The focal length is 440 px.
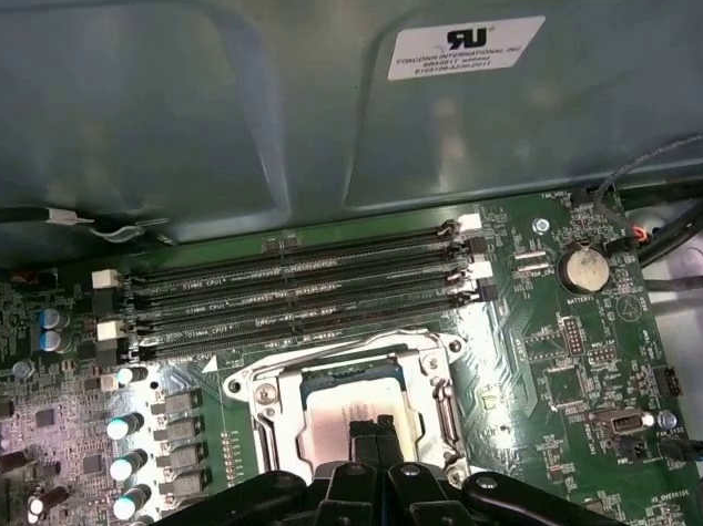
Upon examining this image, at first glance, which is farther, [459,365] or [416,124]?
[459,365]

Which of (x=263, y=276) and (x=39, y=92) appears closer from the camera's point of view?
(x=39, y=92)

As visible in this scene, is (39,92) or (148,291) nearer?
(39,92)

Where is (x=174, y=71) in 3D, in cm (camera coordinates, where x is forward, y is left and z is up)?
(8.7, 3.5, 3.8)

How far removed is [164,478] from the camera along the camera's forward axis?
17.0 cm

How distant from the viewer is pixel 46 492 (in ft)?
0.545

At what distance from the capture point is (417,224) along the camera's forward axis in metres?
0.197

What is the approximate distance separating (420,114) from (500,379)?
12.4 centimetres

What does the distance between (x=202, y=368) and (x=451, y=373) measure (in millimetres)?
105

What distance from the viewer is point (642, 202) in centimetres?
22.7

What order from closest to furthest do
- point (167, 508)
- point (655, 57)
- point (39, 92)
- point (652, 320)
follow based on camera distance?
1. point (39, 92)
2. point (655, 57)
3. point (167, 508)
4. point (652, 320)

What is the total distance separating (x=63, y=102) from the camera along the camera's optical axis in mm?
90

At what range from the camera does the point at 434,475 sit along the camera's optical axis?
110mm

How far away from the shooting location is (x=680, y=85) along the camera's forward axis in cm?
12.7

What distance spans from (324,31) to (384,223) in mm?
119

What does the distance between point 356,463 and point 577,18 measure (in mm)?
113

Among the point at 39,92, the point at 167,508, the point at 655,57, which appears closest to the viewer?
the point at 39,92

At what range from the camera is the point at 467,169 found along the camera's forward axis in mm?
167

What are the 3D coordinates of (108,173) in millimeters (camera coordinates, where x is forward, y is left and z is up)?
(124, 69, 26)

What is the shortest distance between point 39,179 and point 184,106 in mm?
55

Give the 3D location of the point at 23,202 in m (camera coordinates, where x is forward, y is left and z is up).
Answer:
(0.131, 0.099, 0.018)

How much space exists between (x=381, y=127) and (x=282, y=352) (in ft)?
0.339

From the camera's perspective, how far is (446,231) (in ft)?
0.633
